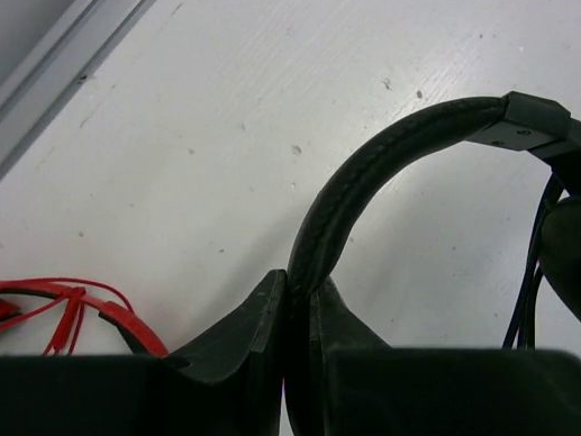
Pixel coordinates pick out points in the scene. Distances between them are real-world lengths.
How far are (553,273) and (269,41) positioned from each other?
27.1cm

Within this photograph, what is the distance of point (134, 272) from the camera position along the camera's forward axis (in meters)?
0.345

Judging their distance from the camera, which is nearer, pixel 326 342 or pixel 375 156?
pixel 326 342

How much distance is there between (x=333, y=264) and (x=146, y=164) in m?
0.257

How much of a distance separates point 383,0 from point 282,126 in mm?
130

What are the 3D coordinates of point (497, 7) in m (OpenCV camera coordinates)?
(0.168, -0.171, 0.350)

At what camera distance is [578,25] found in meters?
0.349

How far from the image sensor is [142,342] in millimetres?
306

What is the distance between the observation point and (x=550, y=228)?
0.165 meters

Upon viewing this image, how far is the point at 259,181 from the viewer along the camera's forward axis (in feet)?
1.136

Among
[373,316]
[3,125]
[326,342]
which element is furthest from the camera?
[3,125]

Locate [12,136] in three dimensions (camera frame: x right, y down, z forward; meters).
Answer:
(-0.224, -0.066, 0.368)

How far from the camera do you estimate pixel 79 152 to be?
349 mm

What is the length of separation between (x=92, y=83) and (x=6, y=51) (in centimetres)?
8.2

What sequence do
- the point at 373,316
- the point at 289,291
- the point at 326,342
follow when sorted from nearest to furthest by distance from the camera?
1. the point at 326,342
2. the point at 289,291
3. the point at 373,316

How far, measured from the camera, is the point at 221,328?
96 mm

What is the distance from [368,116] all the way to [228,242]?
0.484ft

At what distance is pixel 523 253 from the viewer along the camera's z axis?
1.122 feet

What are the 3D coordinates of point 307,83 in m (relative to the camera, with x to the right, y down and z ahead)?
(0.014, -0.105, 0.349)

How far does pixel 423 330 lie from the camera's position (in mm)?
341

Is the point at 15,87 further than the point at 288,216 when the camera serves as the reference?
Yes

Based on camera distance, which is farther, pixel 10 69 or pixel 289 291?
pixel 10 69

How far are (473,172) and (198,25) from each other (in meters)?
0.247
